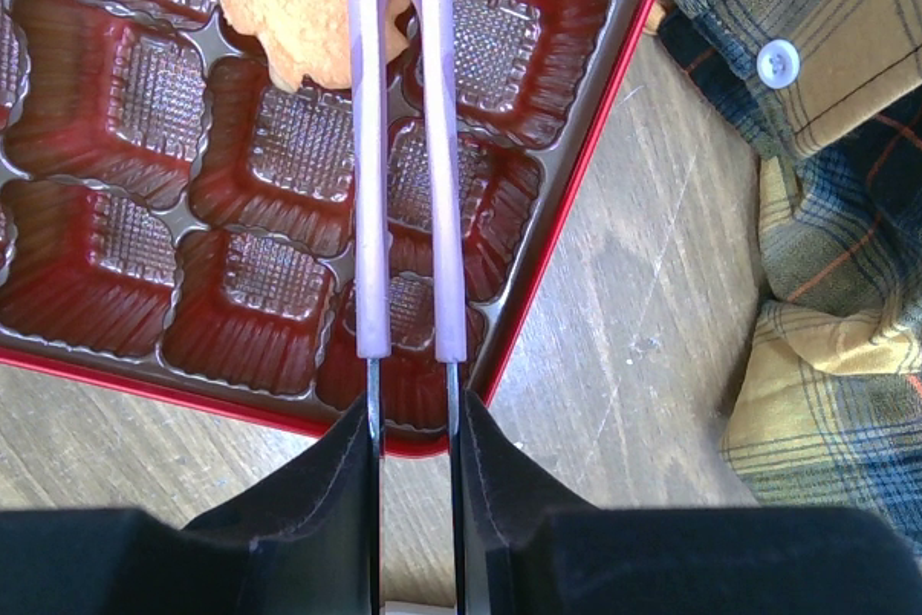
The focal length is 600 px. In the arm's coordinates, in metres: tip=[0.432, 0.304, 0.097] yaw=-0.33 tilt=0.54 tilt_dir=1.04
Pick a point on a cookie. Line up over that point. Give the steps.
Cookie: at (311, 23)
Going straight down, the gripper lands at: (404, 321)
Error right in the picture ≈ -0.020 m
Error up in the picture ≈ 0.087 m
Picture right, in the arm's axes = (cos(yaw), sin(yaw)) = (cos(-0.33), sin(-0.33)) = (0.946, -0.324)
Picture up, in the arm's axes = (-sin(yaw), cos(yaw)) = (0.324, 0.946)
Move = error right × picture right + error up × picture up = -0.020 × (0.946, -0.324) + 0.087 × (0.324, 0.946) = (0.009, 0.089) m
Goal = tip + move = (0.432, 0.304) + (0.009, 0.089) = (0.441, 0.393) m
Distance to move = √(0.009² + 0.089²) = 0.089 m
Lined up before the move (within 0.02 m)? 0.089 ≥ 0.02, so no
